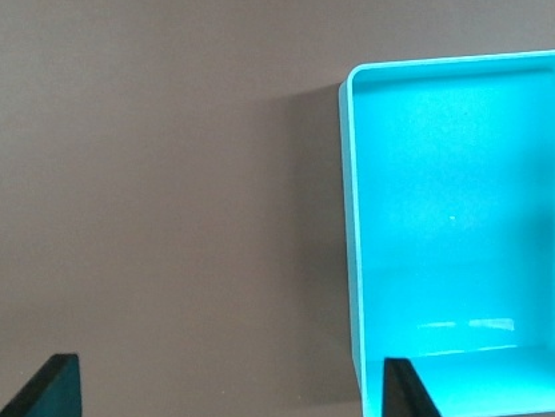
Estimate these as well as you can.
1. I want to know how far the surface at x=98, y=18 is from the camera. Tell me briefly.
The surface at x=98, y=18 sits about 19.0 inches away.
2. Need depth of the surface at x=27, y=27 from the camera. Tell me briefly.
19.0 inches from the camera.
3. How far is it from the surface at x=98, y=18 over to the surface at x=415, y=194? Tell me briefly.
Around 14.2 inches, point to point.
